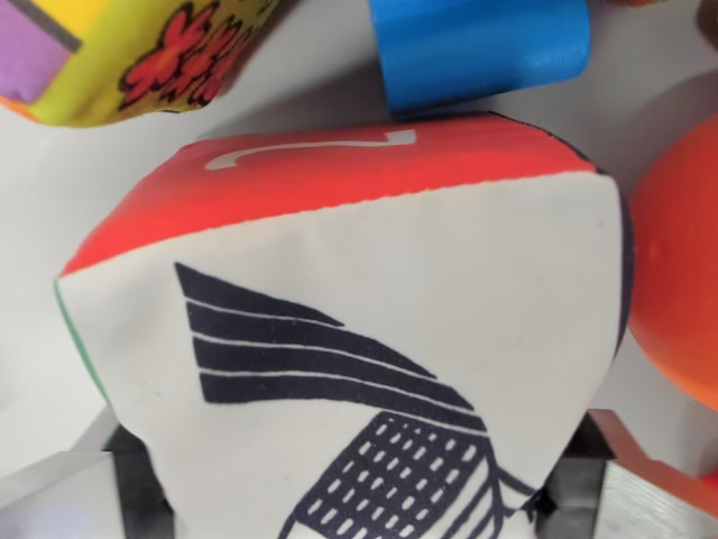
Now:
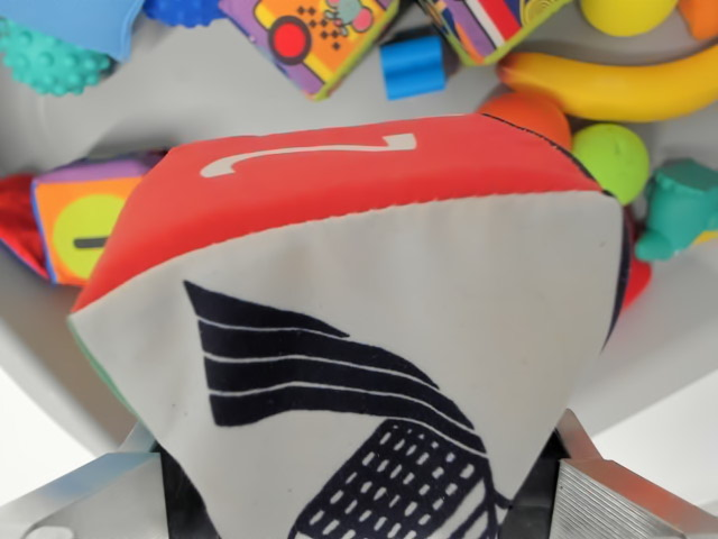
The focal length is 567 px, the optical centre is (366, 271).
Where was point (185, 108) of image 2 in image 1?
out of view
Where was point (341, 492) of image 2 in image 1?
moved
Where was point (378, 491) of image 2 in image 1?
moved
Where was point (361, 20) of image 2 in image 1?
out of view
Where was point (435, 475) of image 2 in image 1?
moved
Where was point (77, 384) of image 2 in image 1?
out of view
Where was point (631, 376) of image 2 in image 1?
out of view
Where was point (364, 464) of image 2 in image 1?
moved
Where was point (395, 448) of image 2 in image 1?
moved
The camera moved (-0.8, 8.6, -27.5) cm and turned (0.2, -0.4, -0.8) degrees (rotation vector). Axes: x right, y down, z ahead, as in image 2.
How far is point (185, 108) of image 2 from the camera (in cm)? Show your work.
Match in image 1: out of view, so can't triangulate
Depth ≈ 42.6 cm
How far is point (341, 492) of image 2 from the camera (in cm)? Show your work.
Match in image 1: it moved, so can't triangulate
Depth ≈ 10.4 cm
